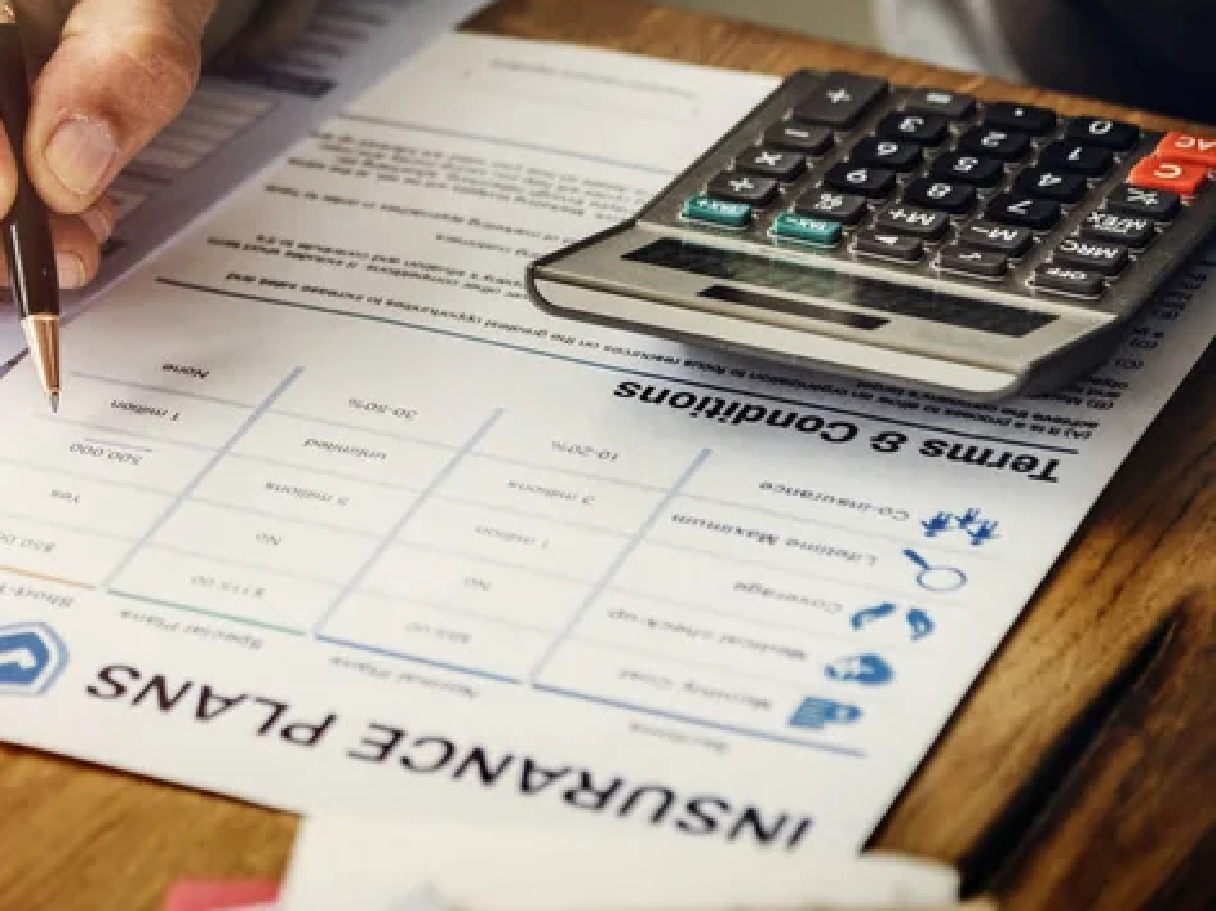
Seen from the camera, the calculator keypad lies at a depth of 68.0 centimetres.
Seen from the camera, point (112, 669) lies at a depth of 59.7 centimetres.
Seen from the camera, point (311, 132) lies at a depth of 76.7 centimetres.
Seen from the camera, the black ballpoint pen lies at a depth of 70.6 centimetres.
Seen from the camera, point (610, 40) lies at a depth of 79.6 centimetres.
